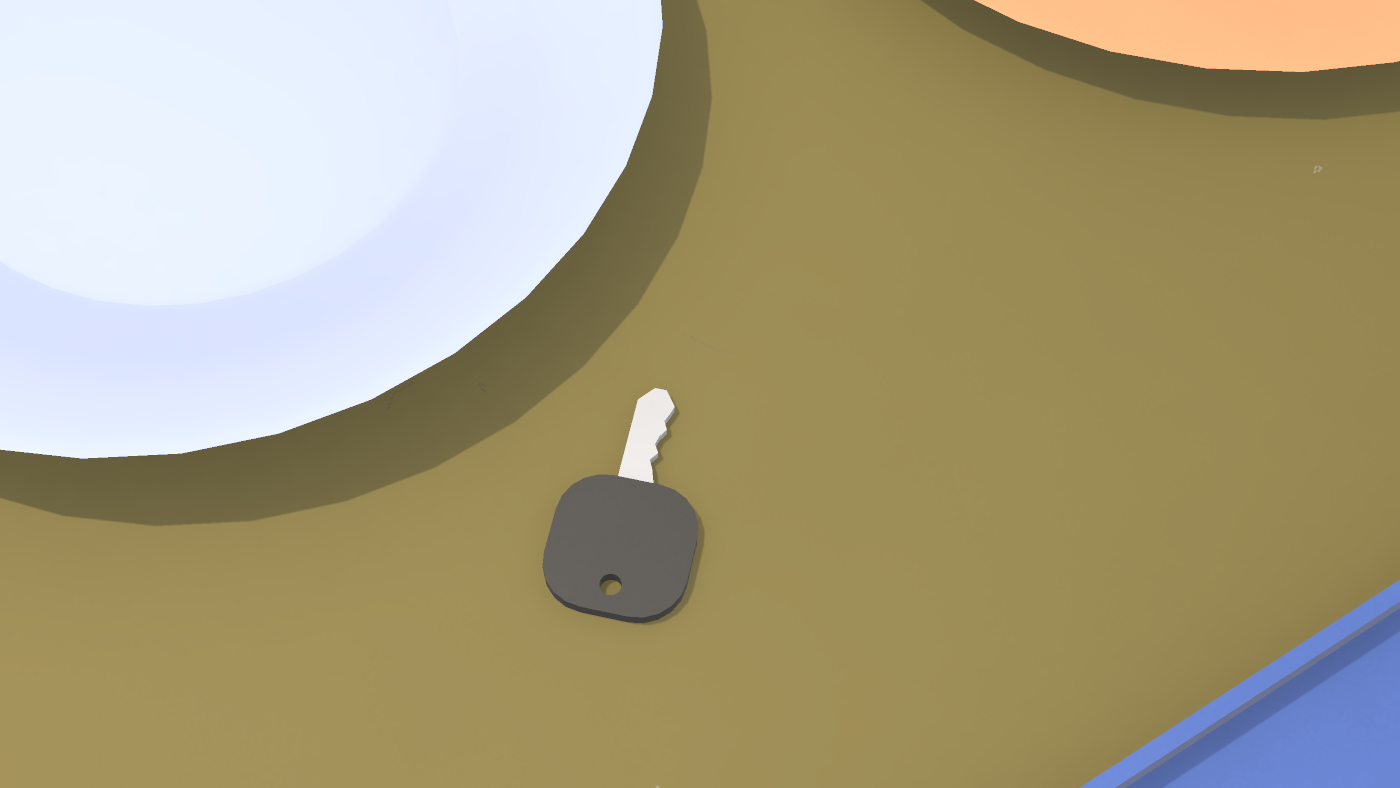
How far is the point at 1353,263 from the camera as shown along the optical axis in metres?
0.371

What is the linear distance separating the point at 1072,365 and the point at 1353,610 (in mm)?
68

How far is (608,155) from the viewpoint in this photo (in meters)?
0.352

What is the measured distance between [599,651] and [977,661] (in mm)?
66

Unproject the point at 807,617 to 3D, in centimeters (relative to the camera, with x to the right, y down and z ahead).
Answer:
(1.9, 3.9, 33.5)

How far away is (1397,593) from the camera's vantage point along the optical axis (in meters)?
0.327

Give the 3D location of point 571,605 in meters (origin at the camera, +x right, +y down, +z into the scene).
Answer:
(-0.022, 0.037, 0.333)

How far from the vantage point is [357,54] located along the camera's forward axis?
38.5 cm

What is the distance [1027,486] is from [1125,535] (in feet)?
0.064

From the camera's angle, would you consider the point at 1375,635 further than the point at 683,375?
No

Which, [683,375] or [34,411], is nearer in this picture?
[34,411]

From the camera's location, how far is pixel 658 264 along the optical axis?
368 mm

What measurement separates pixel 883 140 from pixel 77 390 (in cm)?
16.2

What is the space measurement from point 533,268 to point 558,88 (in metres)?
0.047

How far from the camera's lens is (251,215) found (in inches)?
14.44

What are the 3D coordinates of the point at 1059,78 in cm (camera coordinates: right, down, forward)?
(7.3, -6.4, 39.0)

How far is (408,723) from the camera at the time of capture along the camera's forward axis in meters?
0.325

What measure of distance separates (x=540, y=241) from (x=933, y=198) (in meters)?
0.082

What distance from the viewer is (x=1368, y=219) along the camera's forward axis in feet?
1.231

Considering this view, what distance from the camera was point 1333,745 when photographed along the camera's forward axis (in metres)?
0.323
